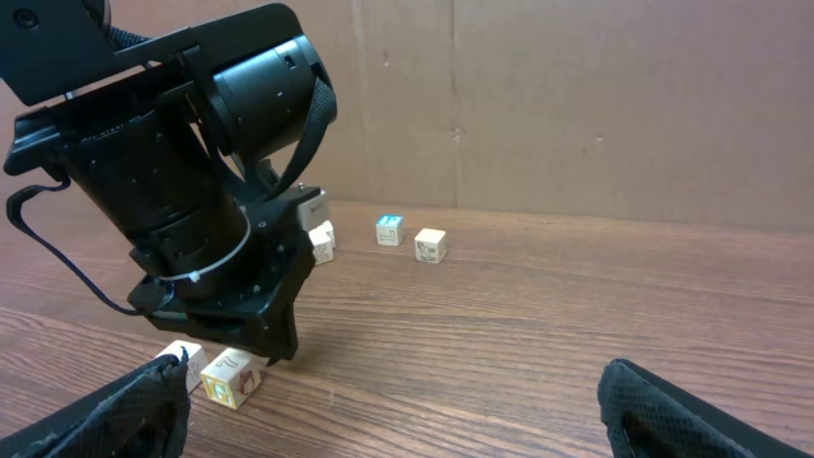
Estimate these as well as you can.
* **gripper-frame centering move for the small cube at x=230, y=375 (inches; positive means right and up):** (-5, -6)
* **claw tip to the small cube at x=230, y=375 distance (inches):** 11
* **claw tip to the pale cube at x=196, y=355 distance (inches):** 12
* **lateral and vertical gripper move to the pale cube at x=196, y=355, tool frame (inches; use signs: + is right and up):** (-7, -7)
